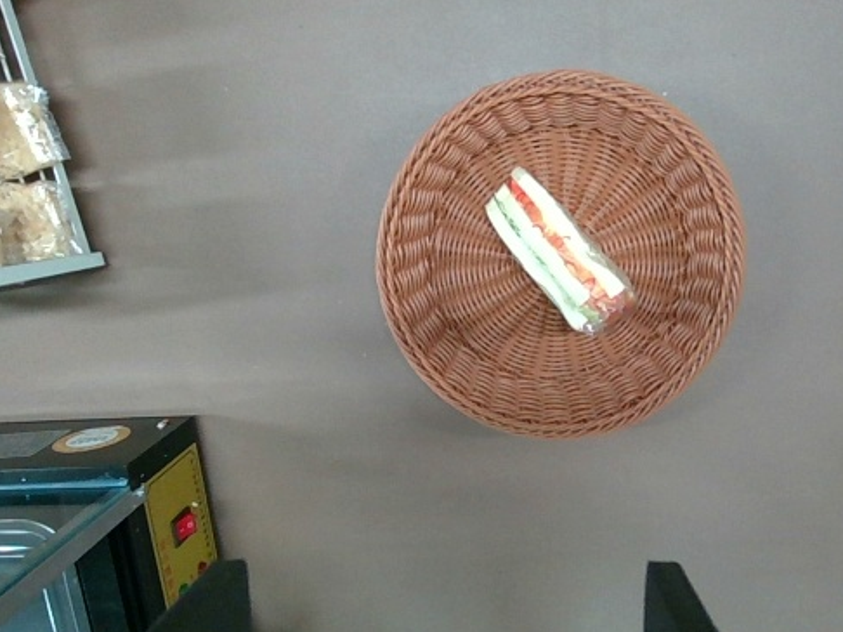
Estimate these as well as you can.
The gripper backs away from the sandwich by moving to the left.
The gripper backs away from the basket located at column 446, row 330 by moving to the right.
